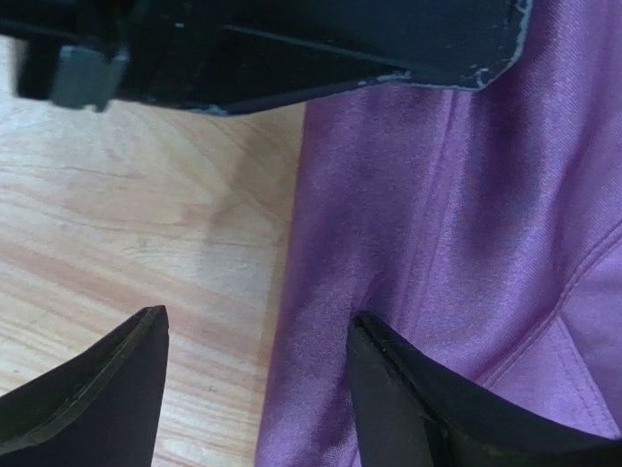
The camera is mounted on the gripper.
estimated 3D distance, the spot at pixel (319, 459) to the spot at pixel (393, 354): 0.090 m
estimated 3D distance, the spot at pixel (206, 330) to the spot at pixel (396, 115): 0.089 m
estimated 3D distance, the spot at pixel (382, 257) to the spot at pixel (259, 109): 0.085 m
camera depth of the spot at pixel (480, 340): 0.179 m
